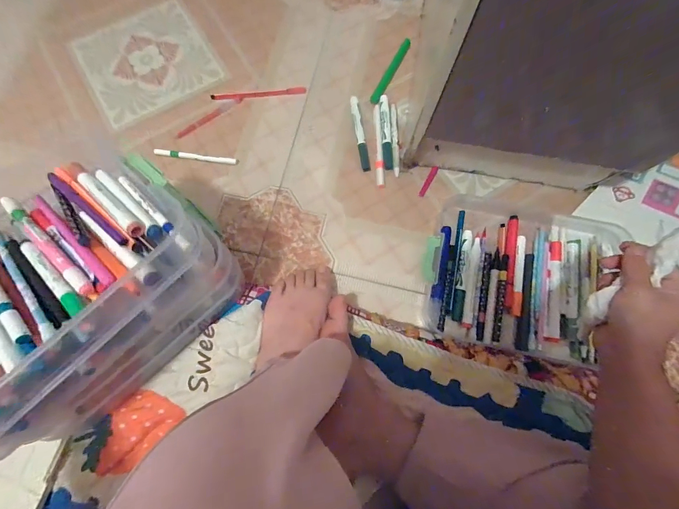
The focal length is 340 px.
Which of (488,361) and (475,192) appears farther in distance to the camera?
(475,192)

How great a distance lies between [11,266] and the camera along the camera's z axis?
0.320m

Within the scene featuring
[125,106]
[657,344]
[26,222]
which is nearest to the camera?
[657,344]

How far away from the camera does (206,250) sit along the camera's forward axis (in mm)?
354

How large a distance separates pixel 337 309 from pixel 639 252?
324 millimetres

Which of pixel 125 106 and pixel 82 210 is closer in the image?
pixel 82 210

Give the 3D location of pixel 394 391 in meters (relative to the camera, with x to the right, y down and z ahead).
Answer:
(0.070, 0.174, 0.431)

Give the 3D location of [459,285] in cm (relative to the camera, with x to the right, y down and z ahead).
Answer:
(17.8, 4.5, 50.3)

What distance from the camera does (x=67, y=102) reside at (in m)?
0.605

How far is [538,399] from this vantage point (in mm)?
420

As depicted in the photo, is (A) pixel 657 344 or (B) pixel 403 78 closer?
(A) pixel 657 344

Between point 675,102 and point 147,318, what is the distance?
63.8cm

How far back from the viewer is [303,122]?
58.7 cm

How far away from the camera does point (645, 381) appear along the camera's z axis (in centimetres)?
30.1

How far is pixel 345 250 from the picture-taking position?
531 millimetres

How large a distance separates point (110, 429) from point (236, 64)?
612mm

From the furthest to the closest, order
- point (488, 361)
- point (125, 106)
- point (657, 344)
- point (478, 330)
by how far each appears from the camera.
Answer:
point (125, 106), point (478, 330), point (488, 361), point (657, 344)

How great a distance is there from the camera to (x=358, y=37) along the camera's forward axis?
65.6 cm

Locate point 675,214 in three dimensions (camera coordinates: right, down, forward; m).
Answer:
(0.528, -0.062, 0.534)

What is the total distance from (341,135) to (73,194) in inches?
15.16

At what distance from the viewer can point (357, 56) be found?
2.112ft

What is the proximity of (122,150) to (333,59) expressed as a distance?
409mm

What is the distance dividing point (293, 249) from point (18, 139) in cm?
51.5
